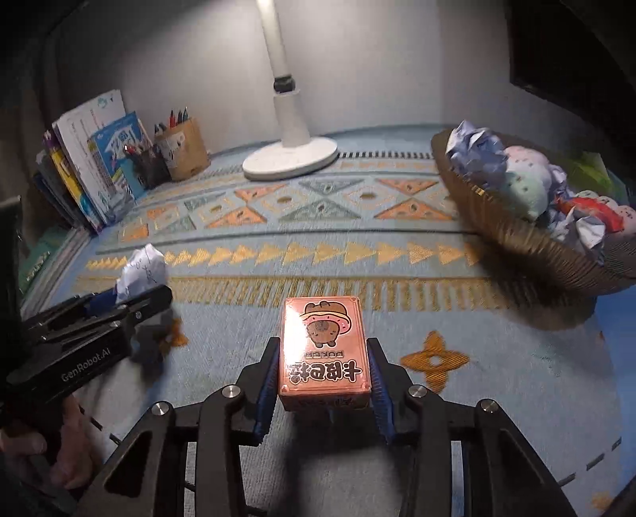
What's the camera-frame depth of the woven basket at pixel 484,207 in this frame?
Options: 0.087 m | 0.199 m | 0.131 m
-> 0.131 m
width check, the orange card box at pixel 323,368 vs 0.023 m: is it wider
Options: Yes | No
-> Yes
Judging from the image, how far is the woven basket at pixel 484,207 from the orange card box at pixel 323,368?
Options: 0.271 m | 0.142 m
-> 0.142 m
